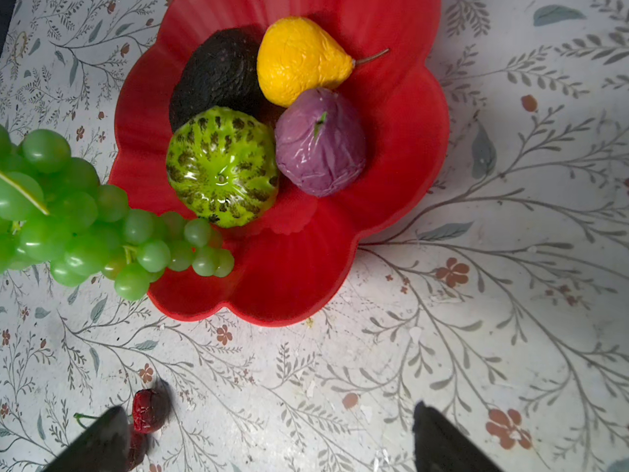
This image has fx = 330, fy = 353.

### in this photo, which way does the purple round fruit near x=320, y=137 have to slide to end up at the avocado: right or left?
Left.

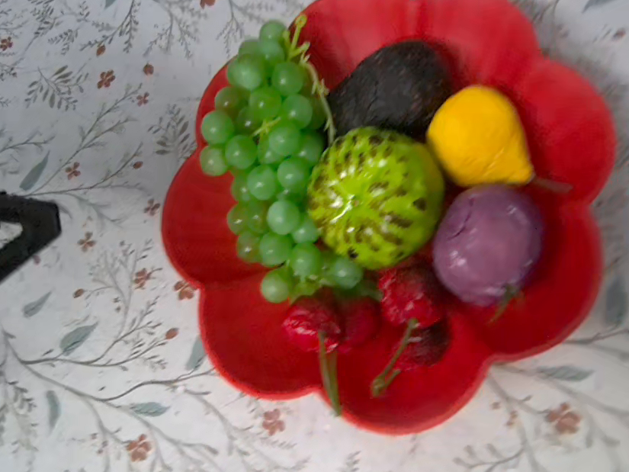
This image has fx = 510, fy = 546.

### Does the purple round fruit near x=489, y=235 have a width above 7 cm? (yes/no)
No.

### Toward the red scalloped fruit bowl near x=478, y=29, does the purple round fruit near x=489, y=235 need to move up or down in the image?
Up.

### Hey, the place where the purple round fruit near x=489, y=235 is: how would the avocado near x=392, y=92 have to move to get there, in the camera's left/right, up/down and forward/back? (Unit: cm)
Right: 4.3 cm, down: 7.6 cm, back: 4.8 cm.

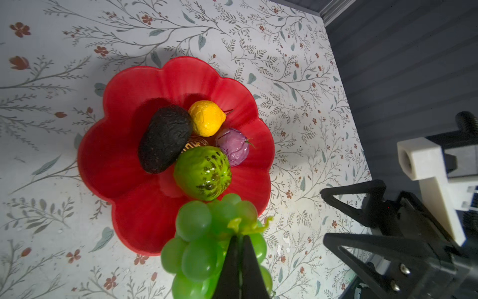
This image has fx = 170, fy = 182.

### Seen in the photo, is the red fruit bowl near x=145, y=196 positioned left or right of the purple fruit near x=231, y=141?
Left.

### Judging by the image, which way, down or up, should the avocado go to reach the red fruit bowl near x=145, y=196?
Down.

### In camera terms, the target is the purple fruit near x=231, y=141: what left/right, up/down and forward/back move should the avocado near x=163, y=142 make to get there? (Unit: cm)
Right: 8.2 cm, up: 0.3 cm, forward: 4.4 cm.

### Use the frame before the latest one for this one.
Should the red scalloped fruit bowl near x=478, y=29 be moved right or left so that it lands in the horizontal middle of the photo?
Left.

